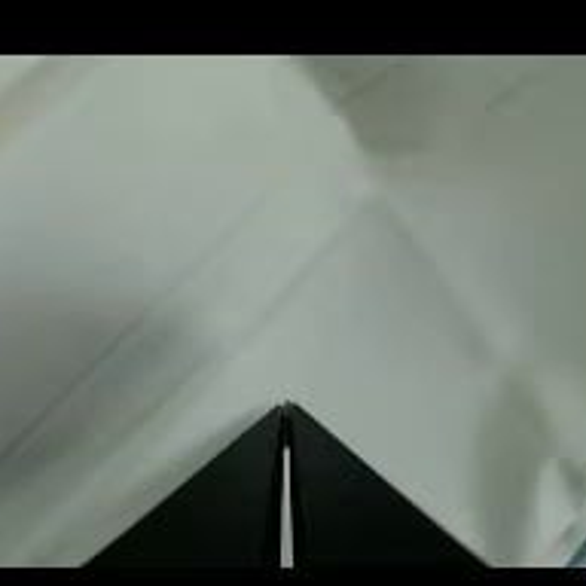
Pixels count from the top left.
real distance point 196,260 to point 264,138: 1.4 inches
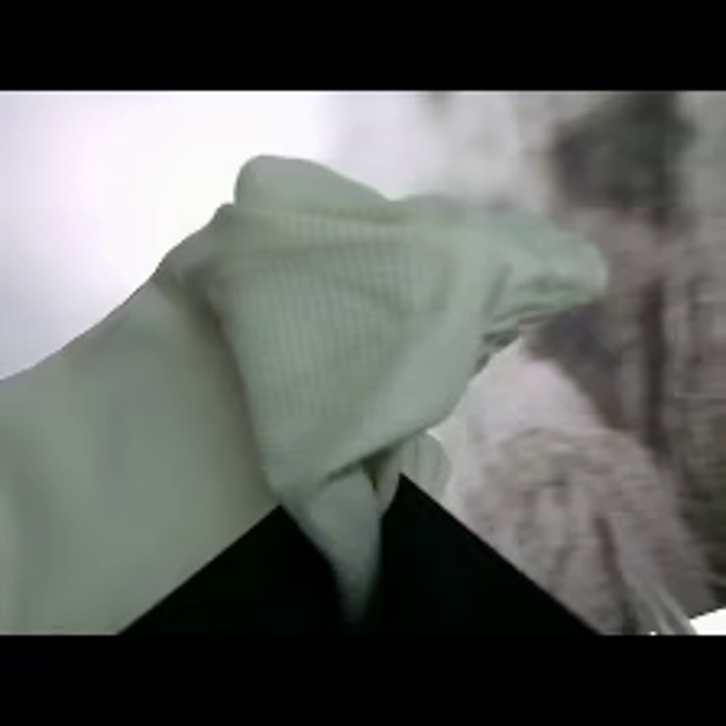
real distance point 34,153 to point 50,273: 1.9 inches
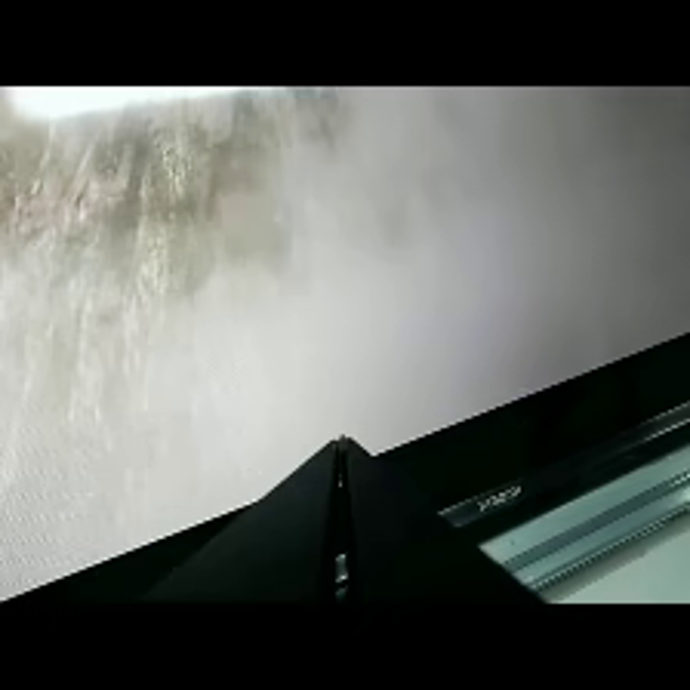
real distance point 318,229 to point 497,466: 6.4 inches
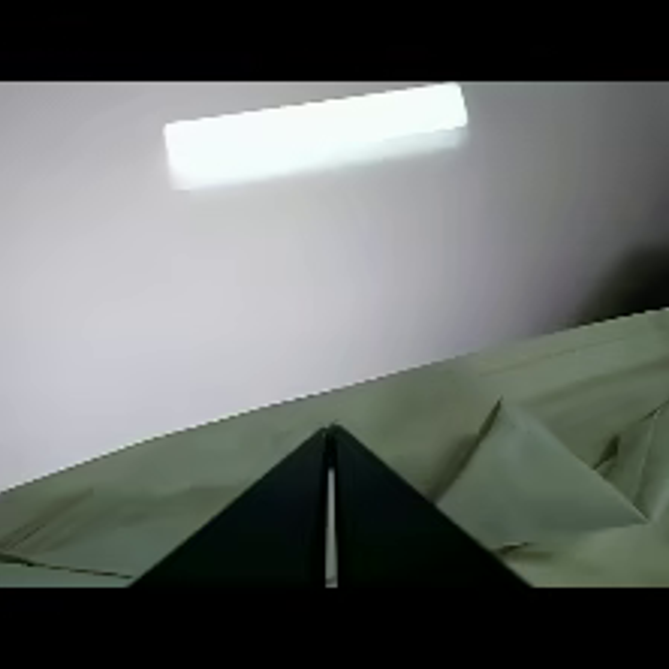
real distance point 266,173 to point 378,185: 2.9 inches
